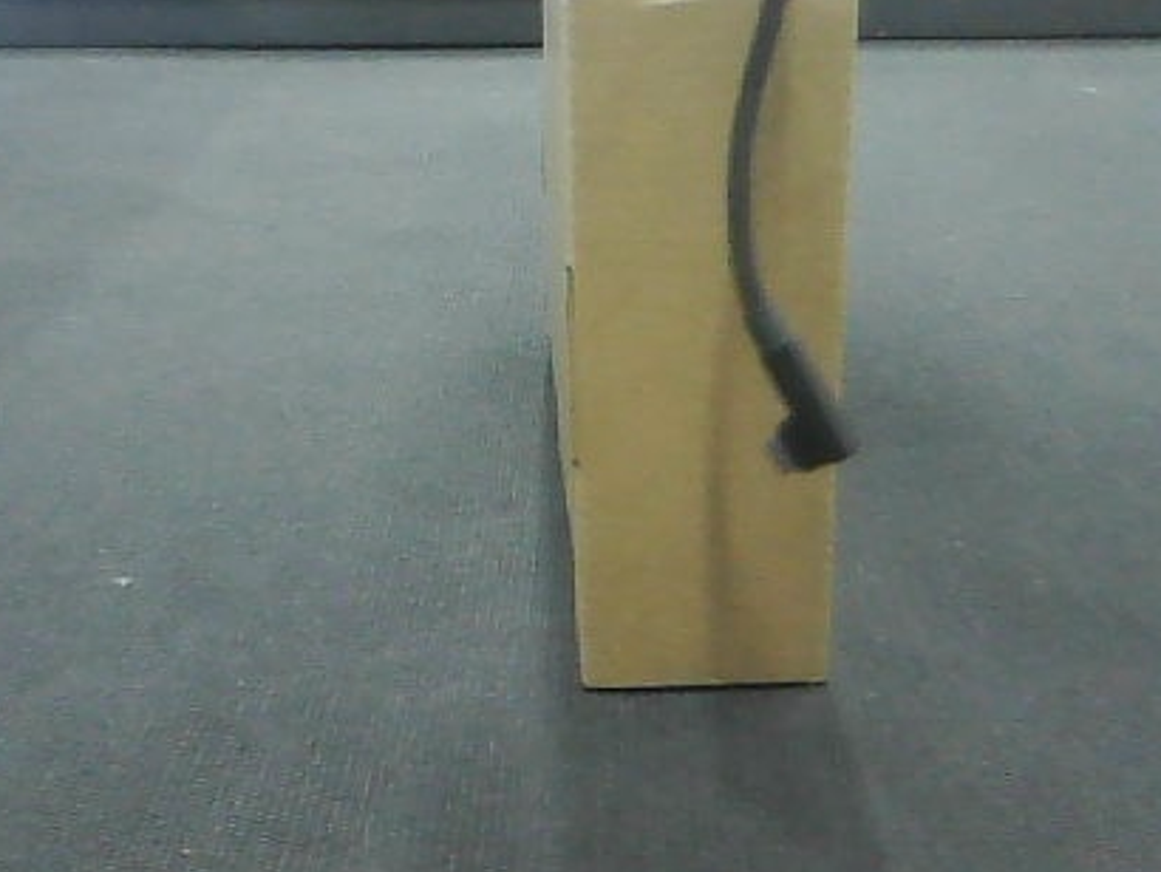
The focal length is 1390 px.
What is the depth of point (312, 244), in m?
0.649
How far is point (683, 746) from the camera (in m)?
0.297
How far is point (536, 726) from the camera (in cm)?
30.5
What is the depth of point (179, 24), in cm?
106.3
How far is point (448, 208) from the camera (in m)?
0.705
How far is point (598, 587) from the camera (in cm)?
29.6
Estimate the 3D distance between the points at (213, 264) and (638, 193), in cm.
40.0
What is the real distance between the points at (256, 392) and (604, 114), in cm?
26.2
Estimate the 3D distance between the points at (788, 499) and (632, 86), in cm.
9.0
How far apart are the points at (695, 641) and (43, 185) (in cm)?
57.6
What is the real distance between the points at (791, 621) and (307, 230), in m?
0.429
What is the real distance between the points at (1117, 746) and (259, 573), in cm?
21.4
